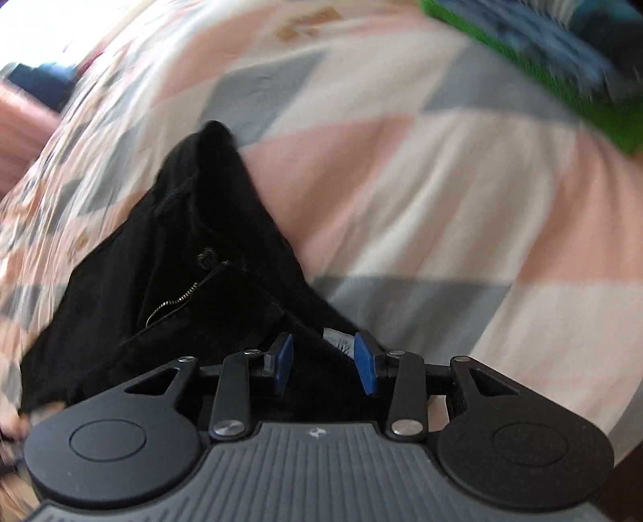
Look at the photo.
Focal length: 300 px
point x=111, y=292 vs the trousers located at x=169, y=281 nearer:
trousers located at x=169, y=281
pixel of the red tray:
not in this picture
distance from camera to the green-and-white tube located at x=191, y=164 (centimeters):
not in this picture
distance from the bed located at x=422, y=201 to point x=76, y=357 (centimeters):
44
